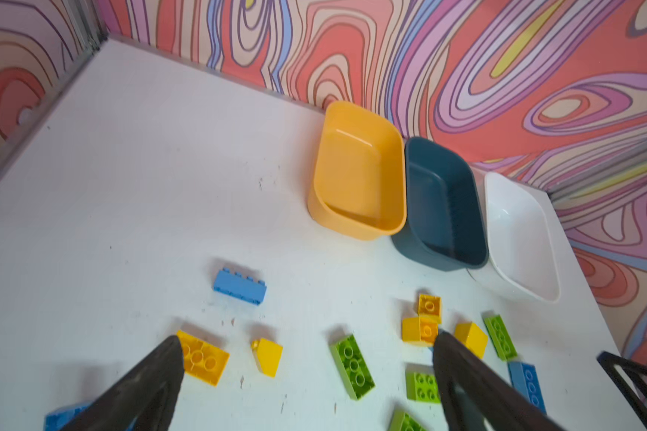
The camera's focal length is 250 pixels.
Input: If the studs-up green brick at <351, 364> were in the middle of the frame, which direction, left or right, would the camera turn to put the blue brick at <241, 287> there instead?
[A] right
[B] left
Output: [B] left
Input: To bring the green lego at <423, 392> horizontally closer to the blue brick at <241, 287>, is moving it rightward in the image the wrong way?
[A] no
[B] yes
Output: [B] yes
